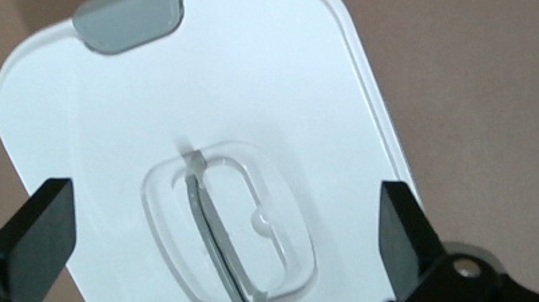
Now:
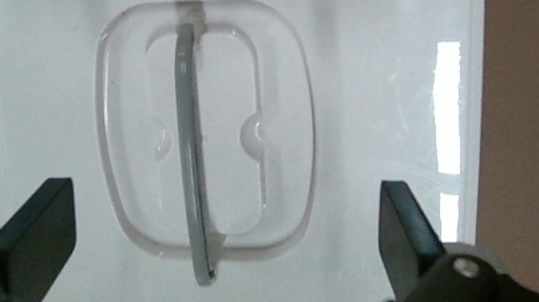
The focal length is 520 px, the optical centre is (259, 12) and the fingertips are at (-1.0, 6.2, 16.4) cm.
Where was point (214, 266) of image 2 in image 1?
out of view
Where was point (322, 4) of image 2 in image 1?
[274, 129]
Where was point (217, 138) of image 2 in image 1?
[237, 231]
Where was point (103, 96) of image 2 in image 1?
[154, 224]
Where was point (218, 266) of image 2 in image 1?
out of view
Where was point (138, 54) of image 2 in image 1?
[168, 192]
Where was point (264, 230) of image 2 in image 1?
[290, 280]
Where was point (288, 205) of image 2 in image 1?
[301, 259]
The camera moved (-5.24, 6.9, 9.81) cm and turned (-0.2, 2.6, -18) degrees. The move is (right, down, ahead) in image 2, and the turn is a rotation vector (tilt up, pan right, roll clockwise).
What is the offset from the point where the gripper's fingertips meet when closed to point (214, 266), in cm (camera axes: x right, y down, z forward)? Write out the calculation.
Same point in image 1: out of view, so can't triangulate
Estimated depth ≈ 22.8 cm
Right of the camera = (x - centre x) * depth / focal length = (214 - 259) * 22.8 / 520 = -2.0 cm
Down from the camera = (y - centre y) * depth / focal length = (266 - 12) * 22.8 / 520 = 11.1 cm
From the fingertips = (right, down, depth) - fingertips = (-2.0, 11.1, 22.8) - (-1.0, 6.2, 16.4) = (-1.0, 4.9, 6.4) cm
Between the fingers? no
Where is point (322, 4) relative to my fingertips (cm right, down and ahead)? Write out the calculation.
Same point in image 1: (274, 129)
Lens distortion: small
Corrected for the turn = (274, 129) rotated by (0.2, -2.6, 18) degrees = (214, 123)
Parallax in y = 123 - 4 = 119 px
Pixels from centre = 123 - 12 = 111 px
Depth = (focal length * move down - pixels from centre * move ahead) / parallax = (520 * 6.9 - 111 * 9.81) / 119 = (3588 - 1088.91) / 119 = 2499.09 / 119 = 21.0 cm
Right of the camera = (x - centre x) * depth / focal length = (322 - 259) * 21.0 / 520 = 2.5 cm
Down from the camera = (y - centre y) * depth / focal length = (4 - 12) * 21.0 / 520 = -0.3 cm
From the fingertips = (right, down, depth) - fingertips = (2.5, -0.3, 21.0) - (-1.0, 6.2, 16.4) = (3.5, -6.5, 4.6) cm
Between the fingers? no
